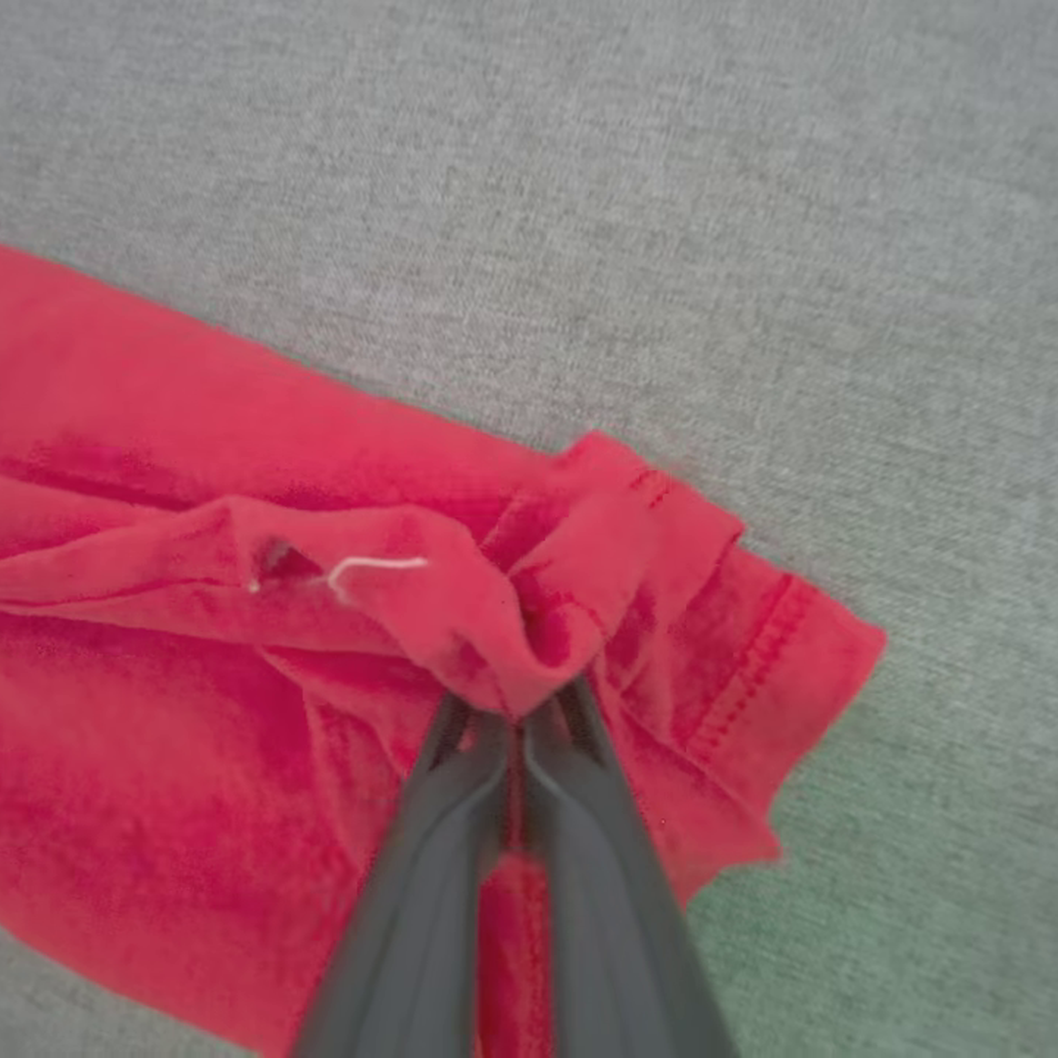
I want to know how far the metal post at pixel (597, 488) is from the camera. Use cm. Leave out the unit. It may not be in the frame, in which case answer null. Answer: null
